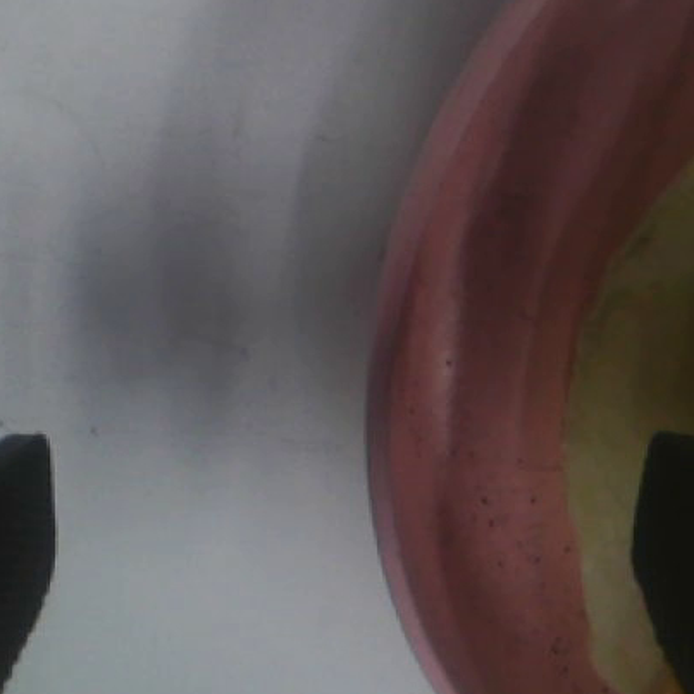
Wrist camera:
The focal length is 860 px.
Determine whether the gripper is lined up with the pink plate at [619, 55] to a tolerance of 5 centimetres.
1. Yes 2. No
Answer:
2
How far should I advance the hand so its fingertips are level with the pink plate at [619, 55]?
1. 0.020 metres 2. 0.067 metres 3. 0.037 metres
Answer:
3
